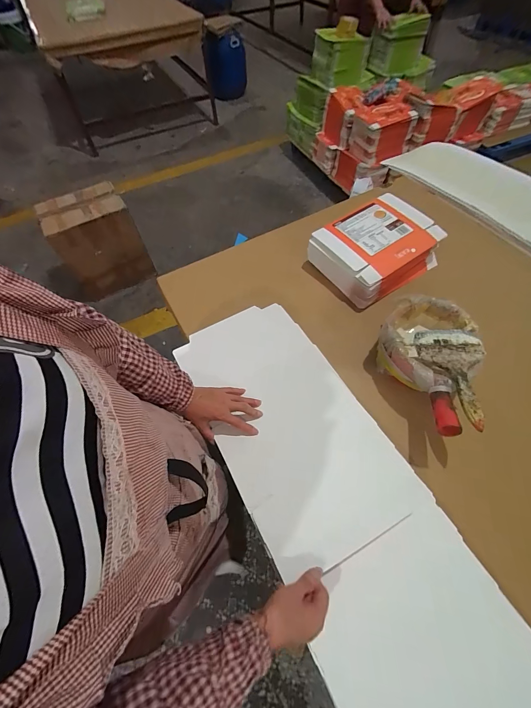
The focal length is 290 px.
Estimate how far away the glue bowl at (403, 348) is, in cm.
62.8
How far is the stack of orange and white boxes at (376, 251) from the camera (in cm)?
81.2
